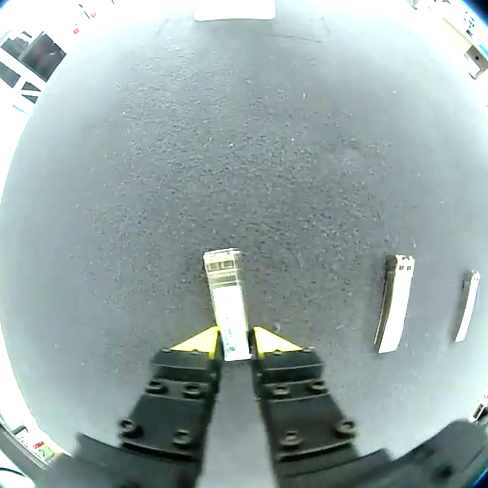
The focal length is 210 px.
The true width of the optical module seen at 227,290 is 1.5 centimetres.
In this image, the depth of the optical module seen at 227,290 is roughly 9.9 centimetres.
